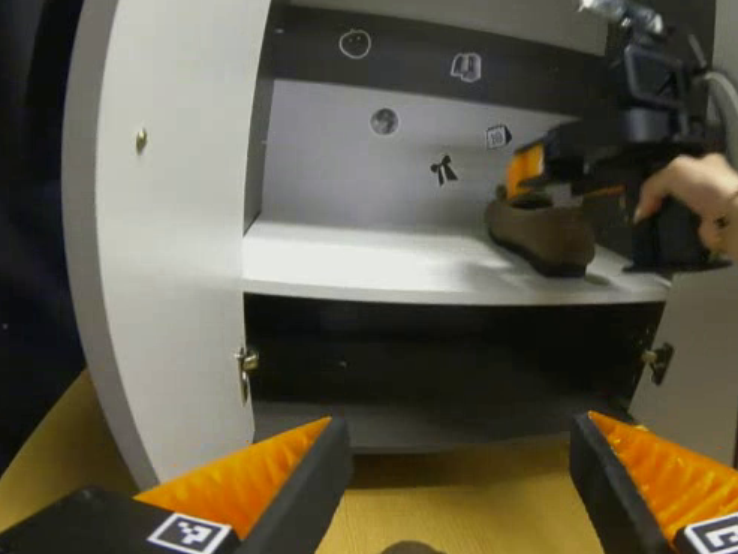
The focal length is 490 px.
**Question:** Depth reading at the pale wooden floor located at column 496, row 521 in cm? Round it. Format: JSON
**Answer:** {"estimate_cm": 51}

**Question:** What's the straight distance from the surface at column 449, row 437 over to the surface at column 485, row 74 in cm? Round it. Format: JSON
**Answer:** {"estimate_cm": 56}

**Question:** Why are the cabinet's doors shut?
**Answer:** They aren't shut; the cabinet's doors are standing open.

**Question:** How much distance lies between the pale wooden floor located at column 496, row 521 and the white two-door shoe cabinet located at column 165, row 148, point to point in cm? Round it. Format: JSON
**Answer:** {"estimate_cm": 56}

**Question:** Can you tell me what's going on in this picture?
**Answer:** A hand is holding a dark gripper with orange jaws at a brown shoe on the shelf of an open white cabinet, seen from between another gripper's orange jaws.

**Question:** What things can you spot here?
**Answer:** An open white cabinet, a brown shoe, stickers, a hand, grippers with orange jaws, black-and-white markers and a yellowish floor.

